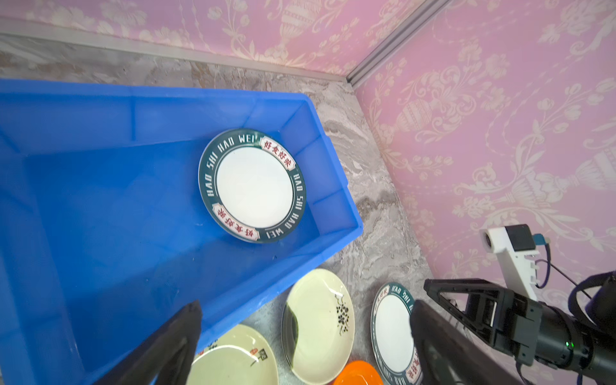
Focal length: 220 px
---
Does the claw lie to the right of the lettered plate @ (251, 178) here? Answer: yes
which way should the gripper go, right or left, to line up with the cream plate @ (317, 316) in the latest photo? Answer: right
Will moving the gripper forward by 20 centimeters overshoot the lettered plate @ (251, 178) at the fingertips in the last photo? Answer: no
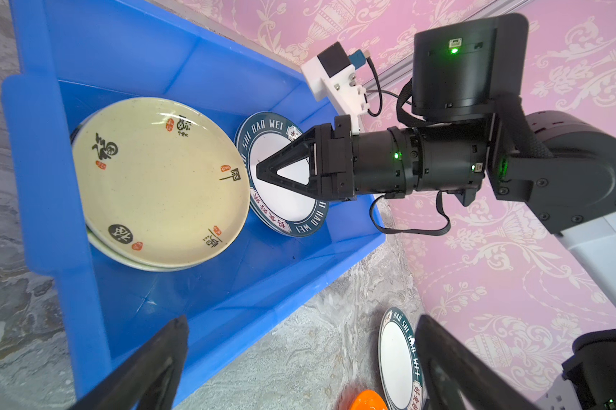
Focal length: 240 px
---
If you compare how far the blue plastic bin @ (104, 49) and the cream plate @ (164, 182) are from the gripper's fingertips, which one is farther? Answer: the blue plastic bin
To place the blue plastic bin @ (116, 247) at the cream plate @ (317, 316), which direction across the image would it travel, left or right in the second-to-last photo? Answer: right
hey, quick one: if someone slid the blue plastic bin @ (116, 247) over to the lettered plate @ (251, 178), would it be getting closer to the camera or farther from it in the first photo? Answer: farther
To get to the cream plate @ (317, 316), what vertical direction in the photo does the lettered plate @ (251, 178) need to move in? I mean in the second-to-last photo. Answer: down
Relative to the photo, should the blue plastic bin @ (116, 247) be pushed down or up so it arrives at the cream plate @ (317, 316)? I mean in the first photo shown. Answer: down
